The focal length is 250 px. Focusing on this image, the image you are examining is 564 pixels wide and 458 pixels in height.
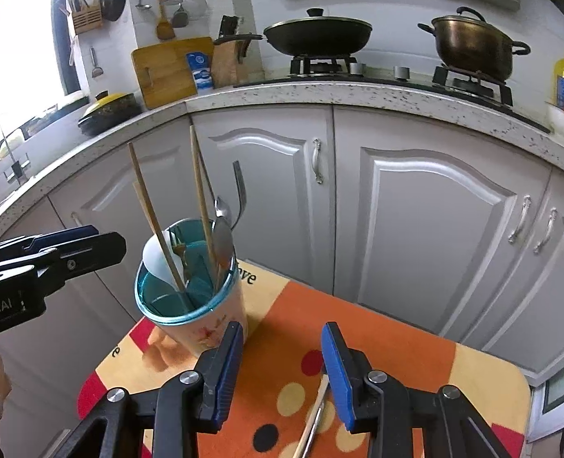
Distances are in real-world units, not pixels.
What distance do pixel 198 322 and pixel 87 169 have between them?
0.530 meters

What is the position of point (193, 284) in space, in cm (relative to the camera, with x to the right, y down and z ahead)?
(-10.5, 6.4, 27.9)

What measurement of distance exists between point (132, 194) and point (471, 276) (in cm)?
88.1

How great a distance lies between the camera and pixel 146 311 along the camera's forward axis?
0.217 meters

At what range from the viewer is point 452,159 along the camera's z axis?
369mm

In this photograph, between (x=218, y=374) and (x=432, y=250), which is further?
(x=432, y=250)

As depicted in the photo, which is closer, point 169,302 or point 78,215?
point 169,302

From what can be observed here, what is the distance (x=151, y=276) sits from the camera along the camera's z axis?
262mm

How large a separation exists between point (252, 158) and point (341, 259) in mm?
364

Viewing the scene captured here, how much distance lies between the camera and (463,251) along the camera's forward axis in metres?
0.441

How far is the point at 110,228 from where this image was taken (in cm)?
56.6

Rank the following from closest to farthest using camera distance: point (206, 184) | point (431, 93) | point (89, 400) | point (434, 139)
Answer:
1. point (89, 400)
2. point (431, 93)
3. point (434, 139)
4. point (206, 184)

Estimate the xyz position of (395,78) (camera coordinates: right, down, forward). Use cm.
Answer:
(24.3, -33.9, 44.1)

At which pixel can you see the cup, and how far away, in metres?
(190, 298), 0.269 metres

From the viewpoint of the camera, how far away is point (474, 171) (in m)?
0.350

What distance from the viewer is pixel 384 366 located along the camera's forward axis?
249mm

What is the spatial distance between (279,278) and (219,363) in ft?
1.019

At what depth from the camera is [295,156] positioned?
0.574 metres

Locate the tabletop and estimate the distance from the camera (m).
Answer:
(418,367), 0.238 m
